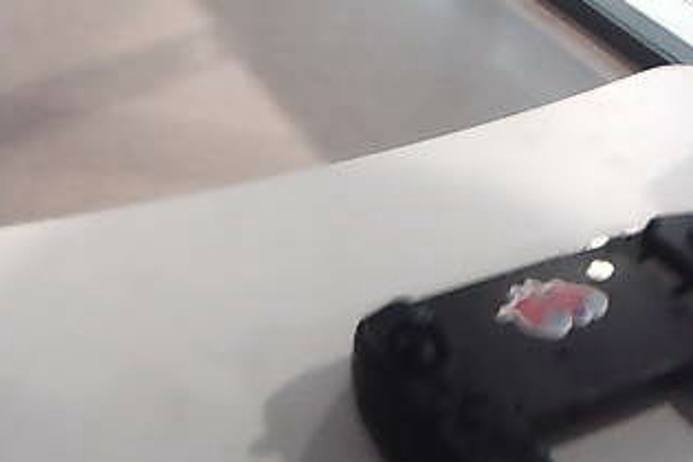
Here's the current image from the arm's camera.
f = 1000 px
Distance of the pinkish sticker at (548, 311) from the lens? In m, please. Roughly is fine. Roughly 0.46 m
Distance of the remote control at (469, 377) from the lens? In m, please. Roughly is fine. Roughly 0.42 m
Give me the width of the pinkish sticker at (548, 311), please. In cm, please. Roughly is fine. Roughly 4 cm
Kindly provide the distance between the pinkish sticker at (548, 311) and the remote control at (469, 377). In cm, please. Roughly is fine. Roughly 7 cm
